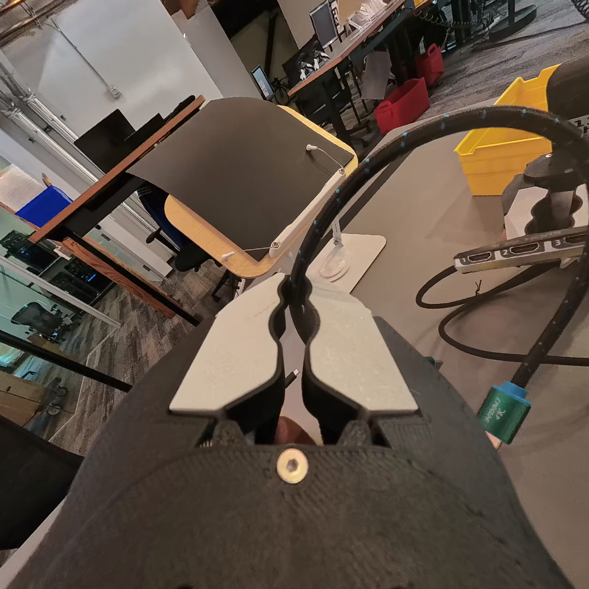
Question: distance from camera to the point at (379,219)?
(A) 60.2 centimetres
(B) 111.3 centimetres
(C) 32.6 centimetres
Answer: A

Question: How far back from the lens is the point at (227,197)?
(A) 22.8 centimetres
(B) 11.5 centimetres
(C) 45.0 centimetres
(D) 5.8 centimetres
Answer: C

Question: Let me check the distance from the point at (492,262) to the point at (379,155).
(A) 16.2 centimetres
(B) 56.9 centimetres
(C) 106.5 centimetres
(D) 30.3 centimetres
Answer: A

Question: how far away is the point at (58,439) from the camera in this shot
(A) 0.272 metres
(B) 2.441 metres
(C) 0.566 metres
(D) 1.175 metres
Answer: B

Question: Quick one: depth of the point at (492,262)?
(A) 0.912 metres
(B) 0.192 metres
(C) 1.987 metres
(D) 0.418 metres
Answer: B

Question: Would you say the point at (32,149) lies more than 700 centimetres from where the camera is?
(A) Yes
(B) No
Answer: B

